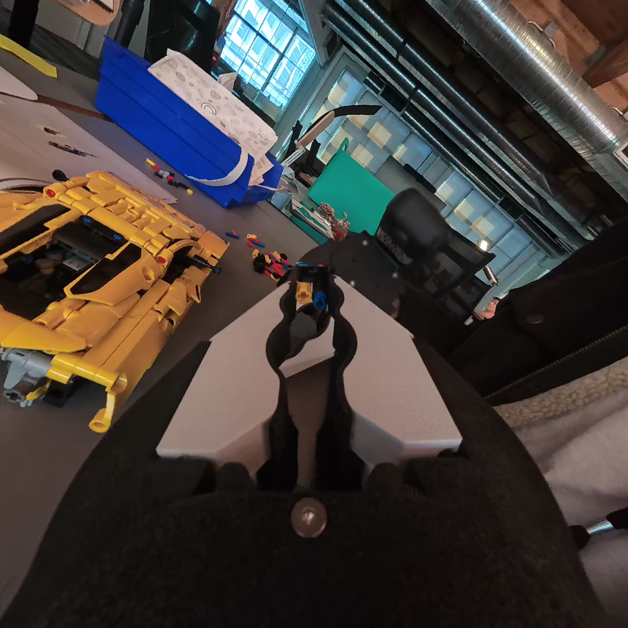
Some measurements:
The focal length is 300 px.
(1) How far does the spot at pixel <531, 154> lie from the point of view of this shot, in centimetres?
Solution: 444.1
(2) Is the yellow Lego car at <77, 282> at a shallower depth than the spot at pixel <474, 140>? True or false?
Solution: True
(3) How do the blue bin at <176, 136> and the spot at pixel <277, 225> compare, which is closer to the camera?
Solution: blue bin at <176, 136>
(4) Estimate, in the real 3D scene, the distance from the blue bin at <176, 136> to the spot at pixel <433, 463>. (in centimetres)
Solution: 59.1
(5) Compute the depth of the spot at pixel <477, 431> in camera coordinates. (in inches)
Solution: 2.7
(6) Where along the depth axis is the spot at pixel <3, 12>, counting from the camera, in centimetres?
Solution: 251.9
